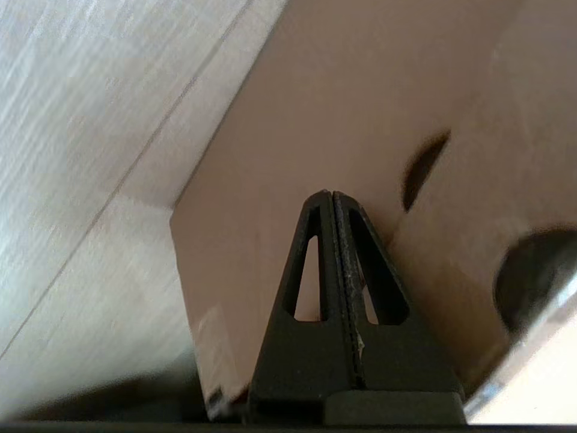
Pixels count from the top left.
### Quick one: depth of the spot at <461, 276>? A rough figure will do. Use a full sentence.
Judging by eye, the spot at <461, 276> is 9 cm from the camera.

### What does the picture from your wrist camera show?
A black gripper with its two fingers together is in front of brown cardboard-like panels, one with dark holes, beside a pale surface with a thin dark line.

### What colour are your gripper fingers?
Black

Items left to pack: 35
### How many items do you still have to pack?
35 items

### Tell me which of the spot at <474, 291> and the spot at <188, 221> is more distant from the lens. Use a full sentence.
Comparing the spot at <474, 291> with the spot at <188, 221>, the object at greater depth is the spot at <188, 221>.

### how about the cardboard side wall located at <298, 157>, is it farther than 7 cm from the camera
yep

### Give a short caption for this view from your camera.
Gripper close to brown cardboard panels

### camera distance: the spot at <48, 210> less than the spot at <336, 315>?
nope

